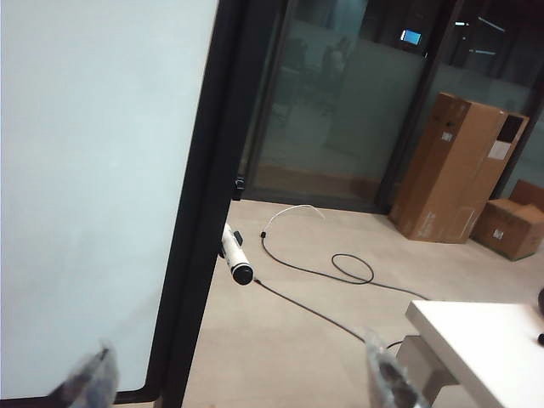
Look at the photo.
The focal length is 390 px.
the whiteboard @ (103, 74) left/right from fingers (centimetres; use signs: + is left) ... 10.5
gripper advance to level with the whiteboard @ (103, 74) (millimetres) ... 188
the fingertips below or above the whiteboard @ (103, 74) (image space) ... below
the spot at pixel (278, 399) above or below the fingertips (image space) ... below
